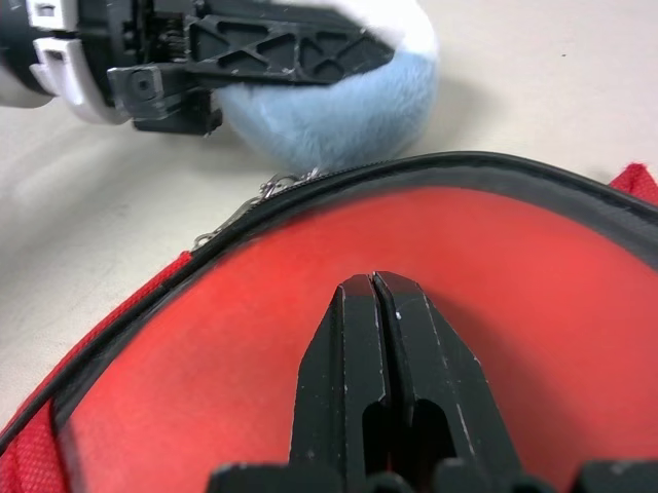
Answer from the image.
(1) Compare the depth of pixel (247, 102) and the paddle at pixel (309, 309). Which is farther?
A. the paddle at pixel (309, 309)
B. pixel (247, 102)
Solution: B.
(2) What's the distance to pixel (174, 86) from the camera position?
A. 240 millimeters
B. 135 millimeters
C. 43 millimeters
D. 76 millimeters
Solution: B.
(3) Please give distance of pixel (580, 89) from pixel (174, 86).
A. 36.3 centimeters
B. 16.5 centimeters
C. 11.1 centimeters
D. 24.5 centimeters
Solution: B.
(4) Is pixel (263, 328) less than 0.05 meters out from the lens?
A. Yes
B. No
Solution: B.
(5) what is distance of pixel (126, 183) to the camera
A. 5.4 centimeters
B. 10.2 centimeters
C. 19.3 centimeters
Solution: C.
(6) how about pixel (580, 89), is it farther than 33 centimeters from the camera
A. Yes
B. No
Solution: B.
